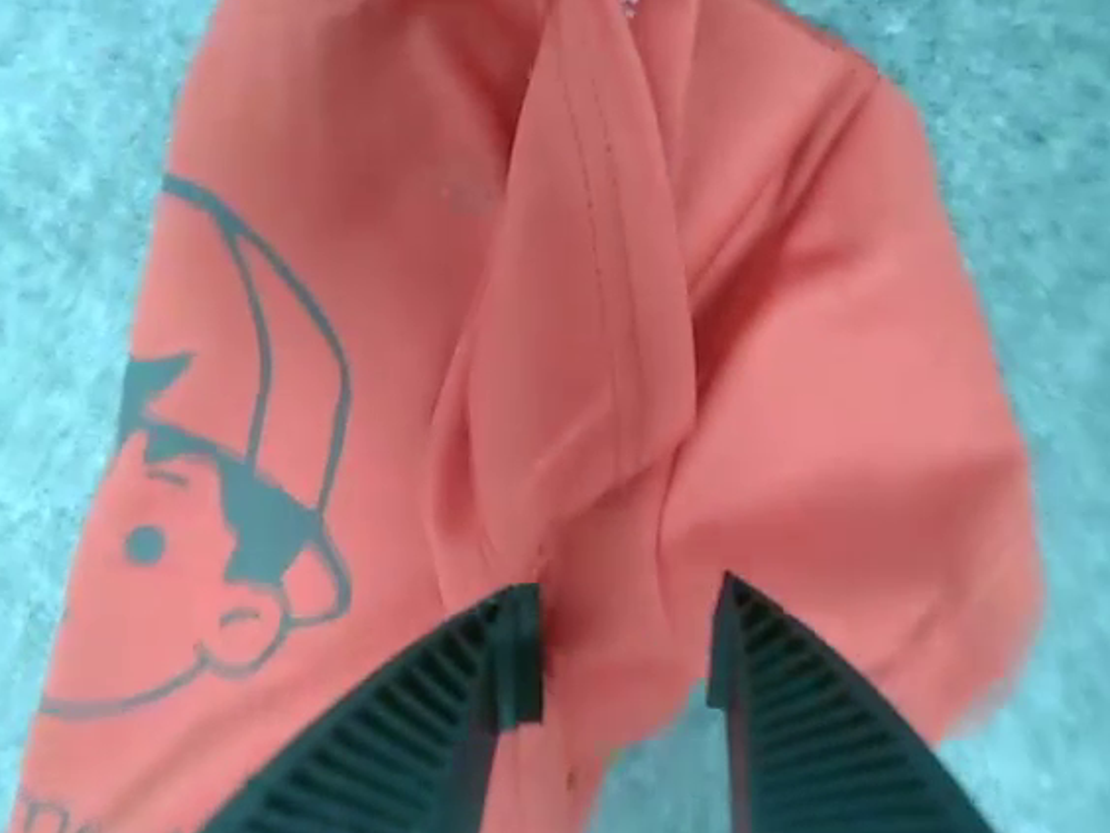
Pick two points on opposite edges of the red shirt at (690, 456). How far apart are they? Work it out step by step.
True size ≈ 20.4 cm
Endpoints: (117, 454), (1026, 458)
Size in the image = sqrt((1026 - 117)^2 + (458 - 454)^2) = 909 px
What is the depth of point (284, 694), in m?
0.216
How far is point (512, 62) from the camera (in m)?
0.190
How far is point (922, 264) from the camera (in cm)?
17.6
